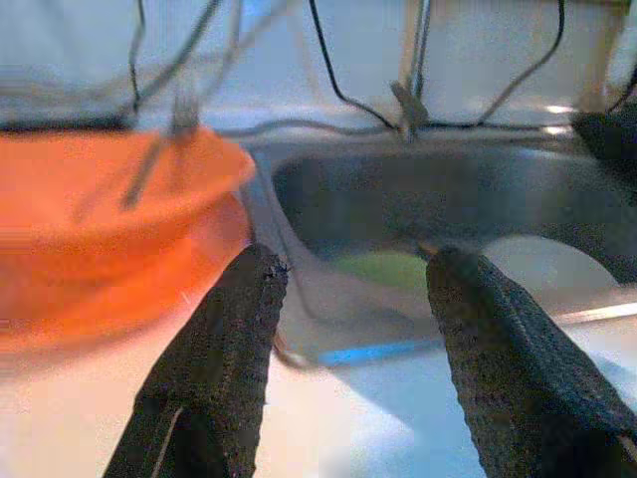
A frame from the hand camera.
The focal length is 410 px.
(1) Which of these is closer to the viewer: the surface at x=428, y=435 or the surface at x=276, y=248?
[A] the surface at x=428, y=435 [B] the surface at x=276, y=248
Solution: [A]
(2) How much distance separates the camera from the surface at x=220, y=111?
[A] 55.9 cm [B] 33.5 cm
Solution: [A]
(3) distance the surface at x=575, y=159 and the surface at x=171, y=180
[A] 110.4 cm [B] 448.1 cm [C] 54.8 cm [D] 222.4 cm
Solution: [C]
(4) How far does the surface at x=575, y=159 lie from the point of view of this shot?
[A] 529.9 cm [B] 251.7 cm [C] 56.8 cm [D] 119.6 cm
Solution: [C]
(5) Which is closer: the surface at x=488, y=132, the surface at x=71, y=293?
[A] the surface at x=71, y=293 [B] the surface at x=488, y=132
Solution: [A]
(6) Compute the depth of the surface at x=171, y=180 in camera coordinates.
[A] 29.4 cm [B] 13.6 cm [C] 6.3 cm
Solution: [A]
